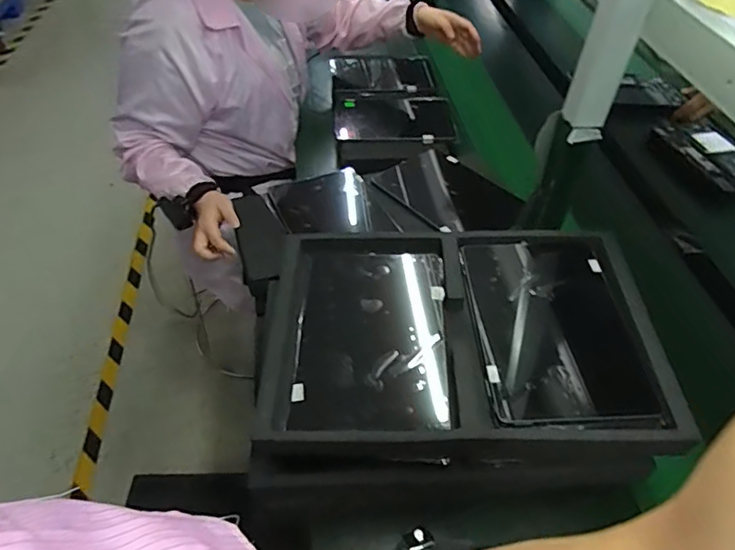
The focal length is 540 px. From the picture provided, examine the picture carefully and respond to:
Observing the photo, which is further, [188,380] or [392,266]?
[188,380]

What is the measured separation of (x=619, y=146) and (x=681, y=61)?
0.96 m

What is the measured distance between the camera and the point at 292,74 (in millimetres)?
1177

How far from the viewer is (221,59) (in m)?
0.95

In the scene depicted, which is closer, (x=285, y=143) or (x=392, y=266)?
(x=392, y=266)

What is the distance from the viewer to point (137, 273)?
1.91 meters

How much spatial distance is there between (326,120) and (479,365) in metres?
0.81

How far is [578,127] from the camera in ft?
2.28

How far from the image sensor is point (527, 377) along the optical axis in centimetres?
109.5

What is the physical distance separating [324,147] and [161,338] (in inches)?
38.91

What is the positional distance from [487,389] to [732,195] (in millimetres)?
897

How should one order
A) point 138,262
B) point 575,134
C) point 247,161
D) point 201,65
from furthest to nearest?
point 138,262
point 247,161
point 201,65
point 575,134

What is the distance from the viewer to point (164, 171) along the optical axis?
3.188ft

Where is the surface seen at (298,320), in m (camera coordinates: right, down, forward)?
(-0.083, 0.055, 0.649)

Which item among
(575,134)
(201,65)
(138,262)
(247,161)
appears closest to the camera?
(575,134)

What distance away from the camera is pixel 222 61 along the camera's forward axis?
95.6cm

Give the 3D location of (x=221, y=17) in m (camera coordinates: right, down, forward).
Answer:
(-0.271, -0.477, 1.000)

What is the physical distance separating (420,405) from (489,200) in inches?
46.36

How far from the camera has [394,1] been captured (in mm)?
1258

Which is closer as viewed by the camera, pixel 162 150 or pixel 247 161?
pixel 162 150

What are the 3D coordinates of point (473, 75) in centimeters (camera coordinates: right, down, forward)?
(35.2, -66.0, 178.8)

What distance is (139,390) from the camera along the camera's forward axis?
1.77 metres

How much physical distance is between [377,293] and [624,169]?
105.5 centimetres
